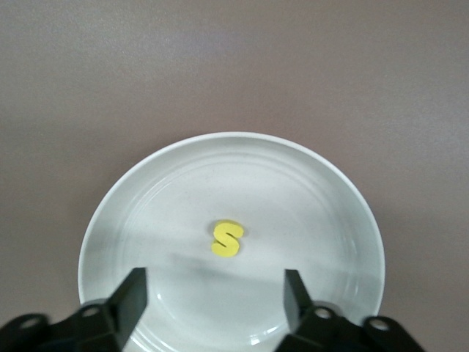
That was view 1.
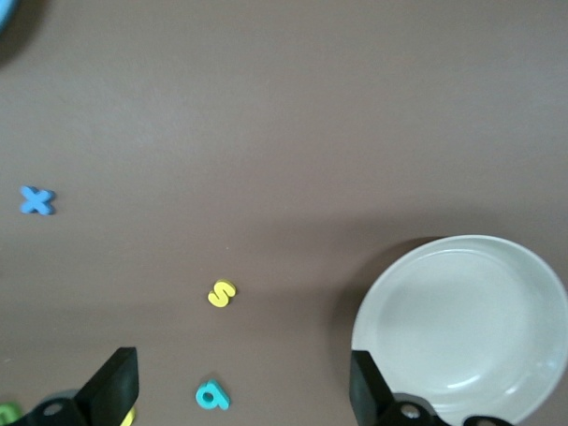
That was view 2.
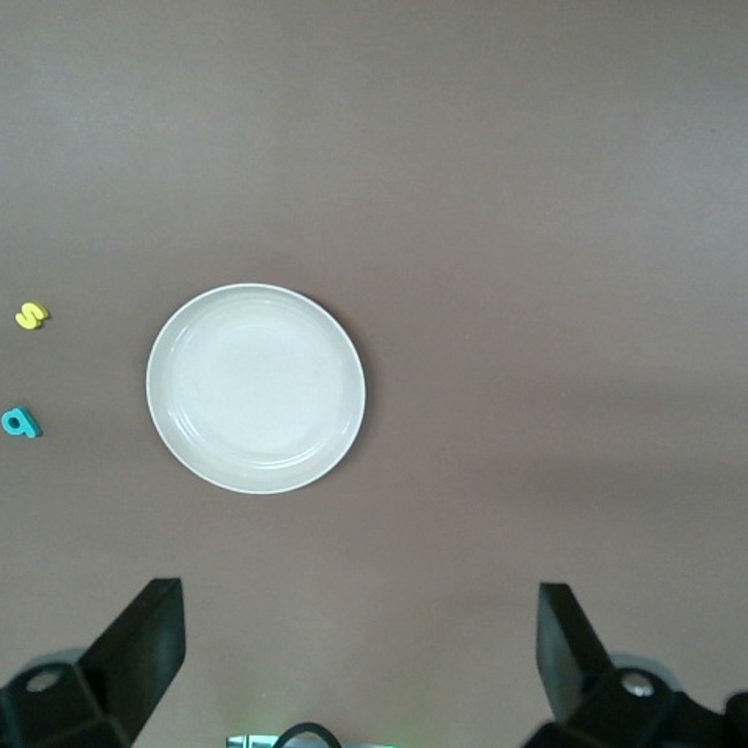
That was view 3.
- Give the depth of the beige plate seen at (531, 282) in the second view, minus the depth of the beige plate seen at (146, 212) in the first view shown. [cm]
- 13.7 cm
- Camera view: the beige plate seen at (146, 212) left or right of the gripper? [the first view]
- left
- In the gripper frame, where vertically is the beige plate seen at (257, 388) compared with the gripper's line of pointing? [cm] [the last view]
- up by 0.1 cm
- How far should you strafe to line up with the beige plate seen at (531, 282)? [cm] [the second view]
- right by 24.8 cm
